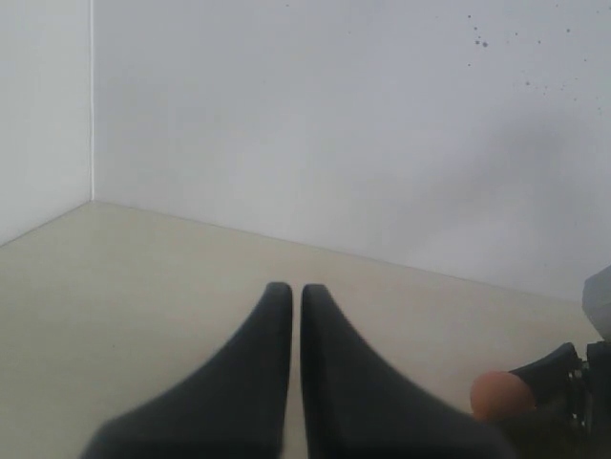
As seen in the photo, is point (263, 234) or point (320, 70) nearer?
point (320, 70)

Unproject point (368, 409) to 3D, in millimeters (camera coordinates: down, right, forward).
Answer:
(26, 8, 62)

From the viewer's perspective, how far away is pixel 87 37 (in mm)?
680

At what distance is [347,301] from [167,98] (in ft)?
1.275

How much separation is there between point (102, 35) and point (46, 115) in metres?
0.144

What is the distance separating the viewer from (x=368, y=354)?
8.1 centimetres

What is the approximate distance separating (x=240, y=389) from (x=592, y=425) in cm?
25.7

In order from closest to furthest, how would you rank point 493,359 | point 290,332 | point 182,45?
point 290,332 → point 493,359 → point 182,45

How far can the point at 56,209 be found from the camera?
2.282ft

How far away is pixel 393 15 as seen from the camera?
0.582 metres

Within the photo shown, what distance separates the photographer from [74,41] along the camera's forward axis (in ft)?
2.156

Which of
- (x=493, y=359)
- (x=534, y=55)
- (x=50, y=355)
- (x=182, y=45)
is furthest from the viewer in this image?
(x=182, y=45)

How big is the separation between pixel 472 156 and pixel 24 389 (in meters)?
0.553

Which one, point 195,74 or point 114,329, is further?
point 195,74

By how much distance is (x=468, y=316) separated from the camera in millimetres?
581

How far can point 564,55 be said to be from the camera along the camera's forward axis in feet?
1.826

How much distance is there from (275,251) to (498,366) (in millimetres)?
326

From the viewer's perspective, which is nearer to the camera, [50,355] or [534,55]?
[50,355]

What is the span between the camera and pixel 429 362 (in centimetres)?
47.9

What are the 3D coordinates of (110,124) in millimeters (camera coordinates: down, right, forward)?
(-128, -297, 726)

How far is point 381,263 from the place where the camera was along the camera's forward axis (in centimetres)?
70.0

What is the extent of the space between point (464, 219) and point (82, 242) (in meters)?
0.520

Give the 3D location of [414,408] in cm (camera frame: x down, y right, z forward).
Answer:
(2.7, 1.5, 6.3)
